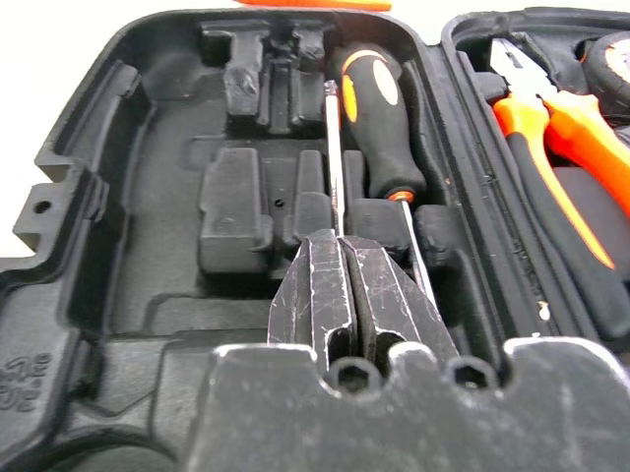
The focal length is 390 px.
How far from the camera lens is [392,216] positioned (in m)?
0.12

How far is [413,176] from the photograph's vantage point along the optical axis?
0.440 ft

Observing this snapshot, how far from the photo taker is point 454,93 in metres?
0.16

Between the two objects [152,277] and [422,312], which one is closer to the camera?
[422,312]

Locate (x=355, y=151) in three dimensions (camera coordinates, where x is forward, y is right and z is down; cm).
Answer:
(14.7, 1.6, -3.1)

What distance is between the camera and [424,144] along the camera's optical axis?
0.14 m

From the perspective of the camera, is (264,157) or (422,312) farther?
(264,157)

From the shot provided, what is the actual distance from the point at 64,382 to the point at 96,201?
0.06 metres

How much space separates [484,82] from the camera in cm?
16.6

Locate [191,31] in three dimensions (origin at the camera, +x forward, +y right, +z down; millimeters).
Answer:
(187, -60, -98)

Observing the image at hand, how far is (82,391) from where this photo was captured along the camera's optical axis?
0.320 feet

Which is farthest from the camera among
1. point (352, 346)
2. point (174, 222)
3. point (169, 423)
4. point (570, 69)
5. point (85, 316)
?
point (570, 69)

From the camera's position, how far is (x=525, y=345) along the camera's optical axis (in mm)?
53

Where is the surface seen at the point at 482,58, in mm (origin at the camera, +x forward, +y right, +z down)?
(188, 82, -85)

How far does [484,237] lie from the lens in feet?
0.37

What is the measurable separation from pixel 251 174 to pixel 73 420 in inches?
3.35

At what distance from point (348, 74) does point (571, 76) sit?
0.10m

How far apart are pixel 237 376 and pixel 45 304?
3.32 inches

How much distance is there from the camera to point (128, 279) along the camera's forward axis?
0.426 feet

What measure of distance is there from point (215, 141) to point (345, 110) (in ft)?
0.19

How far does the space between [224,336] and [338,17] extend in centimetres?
16.5

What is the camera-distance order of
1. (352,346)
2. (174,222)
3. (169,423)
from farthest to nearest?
(174,222), (169,423), (352,346)
